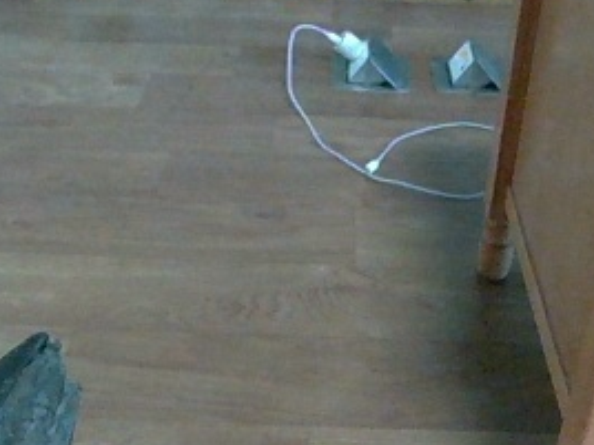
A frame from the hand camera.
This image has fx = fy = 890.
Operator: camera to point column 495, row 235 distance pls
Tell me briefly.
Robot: The camera sees point column 495, row 235 at a depth of 940 millimeters.
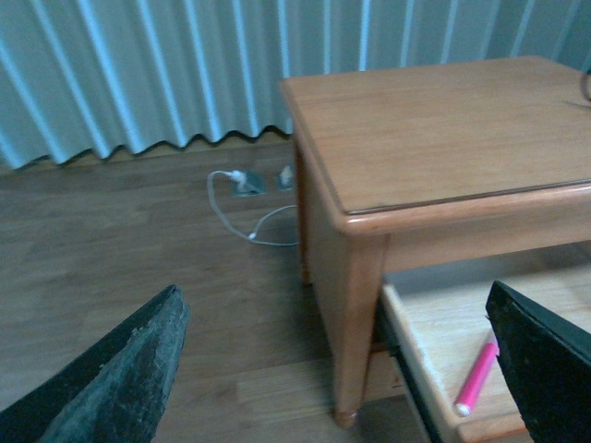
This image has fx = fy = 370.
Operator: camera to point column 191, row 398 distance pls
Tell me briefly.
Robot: The camera sees point column 191, row 398 at a depth of 737 millimeters.
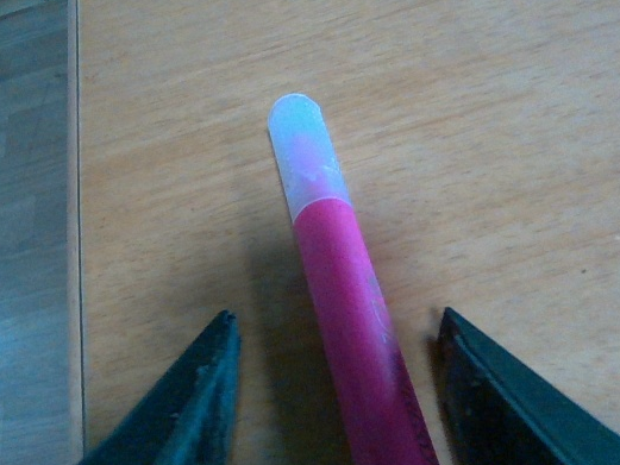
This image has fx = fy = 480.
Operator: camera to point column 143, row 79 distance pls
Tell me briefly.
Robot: The camera sees point column 143, row 79 at a depth of 167 millimeters.
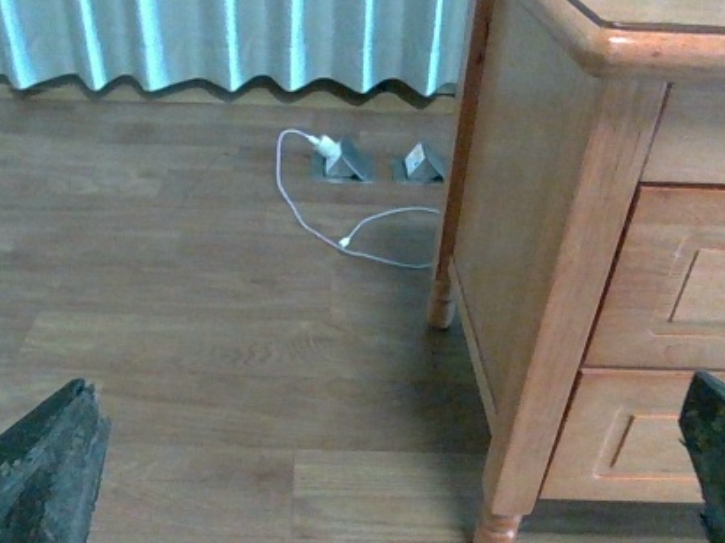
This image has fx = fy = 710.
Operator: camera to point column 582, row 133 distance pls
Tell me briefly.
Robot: The camera sees point column 582, row 133 at a depth of 418 millimeters.
